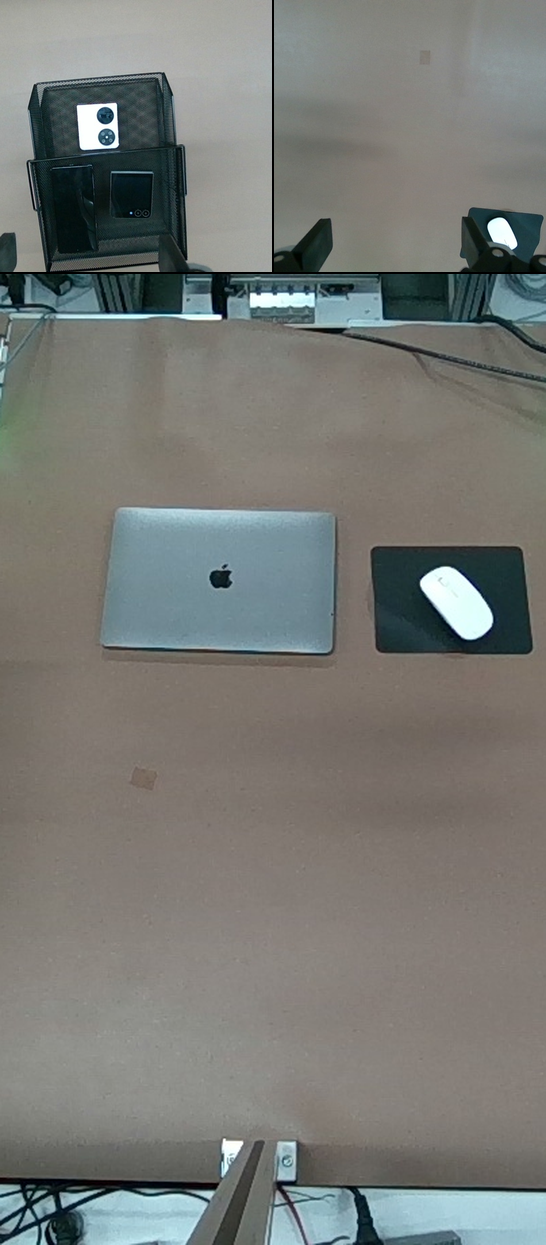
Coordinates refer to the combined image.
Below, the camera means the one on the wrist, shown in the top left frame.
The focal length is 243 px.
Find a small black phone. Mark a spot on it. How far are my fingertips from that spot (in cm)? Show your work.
Where the fingertips would meet: at (89, 239), depth ≈ 16.4 cm
Small black phone: at (132, 195), depth ≈ 41.4 cm
Forward = object depth − fingertip depth = 41.4 − 16.4 = 25.0 cm
Right of the fingertips ≈ 5.7 cm
Down from the fingertips ≈ 1.5 cm
Total distance = √(forward² + right² + down²) = √(25.0² + 5.7² + 1.5²) = 25.7 cm
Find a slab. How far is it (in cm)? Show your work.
Position in the image: (73, 209)
Opposite edges: (70, 166), (77, 252)
Span in pixels = √((77 − 70)² + (252 − 166)²) = 86 px
Physical span ≈ 15.4 cm
Depth = focal length × physical span / span in pixels = 243 × 15.4 / 86 = 43.5 cm
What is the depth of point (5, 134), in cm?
53.3
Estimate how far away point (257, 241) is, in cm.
57.9
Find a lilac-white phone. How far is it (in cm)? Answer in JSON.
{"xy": [98, 127], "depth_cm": 45.4}
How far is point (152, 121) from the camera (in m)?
0.535
